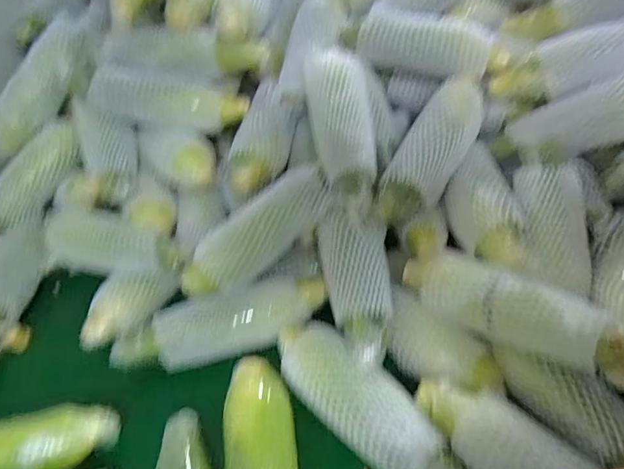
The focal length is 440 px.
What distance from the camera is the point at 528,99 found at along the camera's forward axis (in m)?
0.569

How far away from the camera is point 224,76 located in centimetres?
62.6

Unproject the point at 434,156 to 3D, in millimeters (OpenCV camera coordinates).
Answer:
(147, -94, 529)

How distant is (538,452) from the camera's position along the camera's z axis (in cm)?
38.4

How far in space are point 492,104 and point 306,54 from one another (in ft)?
0.925

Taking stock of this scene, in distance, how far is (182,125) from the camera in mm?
601

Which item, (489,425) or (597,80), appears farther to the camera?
(597,80)

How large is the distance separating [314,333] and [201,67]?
395mm

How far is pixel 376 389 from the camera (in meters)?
0.432

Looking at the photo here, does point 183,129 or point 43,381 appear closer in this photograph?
point 183,129

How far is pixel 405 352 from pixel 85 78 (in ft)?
1.833

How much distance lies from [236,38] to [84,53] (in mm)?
208

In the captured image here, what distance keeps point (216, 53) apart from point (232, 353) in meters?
0.396

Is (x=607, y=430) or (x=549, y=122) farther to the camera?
(x=549, y=122)

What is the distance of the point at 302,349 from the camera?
0.470 m

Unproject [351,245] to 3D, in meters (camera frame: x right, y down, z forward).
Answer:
(0.043, 0.012, 0.492)

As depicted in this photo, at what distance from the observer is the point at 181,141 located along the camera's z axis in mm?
607

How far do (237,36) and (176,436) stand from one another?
19.55 inches

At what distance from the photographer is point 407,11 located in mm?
604

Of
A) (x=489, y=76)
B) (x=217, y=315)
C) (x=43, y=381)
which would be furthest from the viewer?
(x=43, y=381)

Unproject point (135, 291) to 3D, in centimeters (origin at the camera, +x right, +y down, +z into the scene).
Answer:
(-21.8, 7.0, 54.1)

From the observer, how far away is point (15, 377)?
71.6cm

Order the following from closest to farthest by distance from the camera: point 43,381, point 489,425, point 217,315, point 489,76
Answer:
point 489,425
point 217,315
point 489,76
point 43,381
